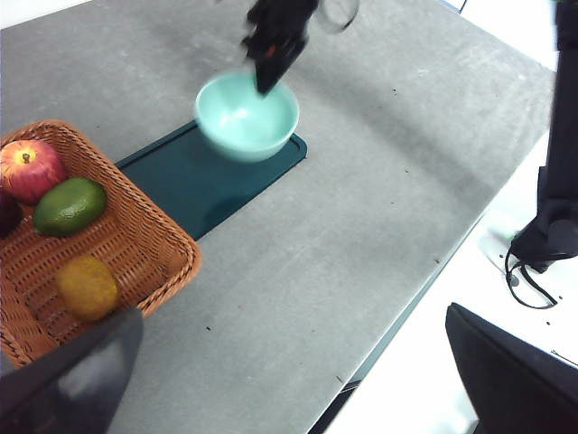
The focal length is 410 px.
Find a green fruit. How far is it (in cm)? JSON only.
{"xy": [69, 205], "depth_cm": 46.1}
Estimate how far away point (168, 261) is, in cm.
47.7
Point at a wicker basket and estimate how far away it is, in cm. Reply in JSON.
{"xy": [136, 243], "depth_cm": 49.9}
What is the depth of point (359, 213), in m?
0.59
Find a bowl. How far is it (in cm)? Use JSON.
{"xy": [245, 117], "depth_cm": 59.6}
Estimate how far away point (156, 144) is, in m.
0.60
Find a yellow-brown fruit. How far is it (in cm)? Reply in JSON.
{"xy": [88, 287], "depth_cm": 41.6}
